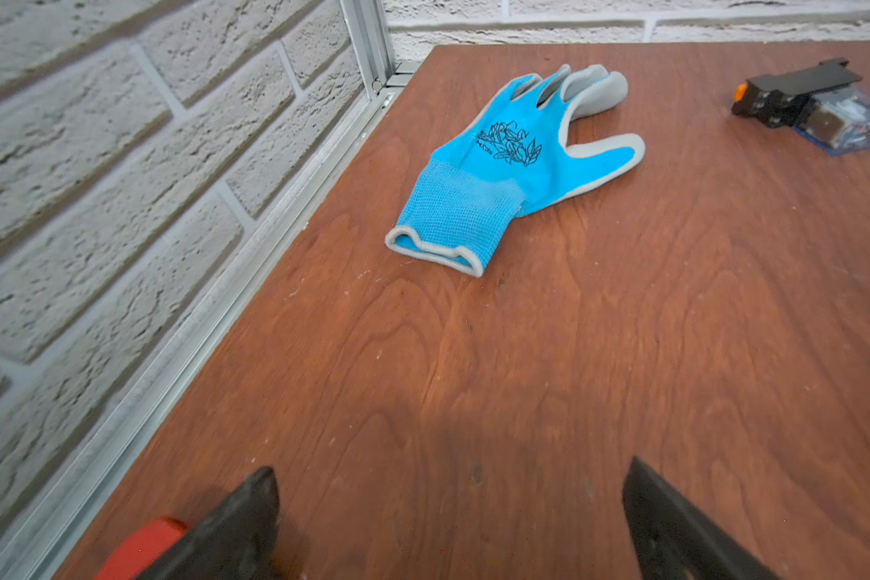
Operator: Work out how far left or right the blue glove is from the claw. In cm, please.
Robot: right by 3.8
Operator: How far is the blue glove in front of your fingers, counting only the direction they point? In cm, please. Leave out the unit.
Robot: 17.8
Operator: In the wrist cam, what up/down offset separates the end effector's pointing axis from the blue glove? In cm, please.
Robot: up by 4.1
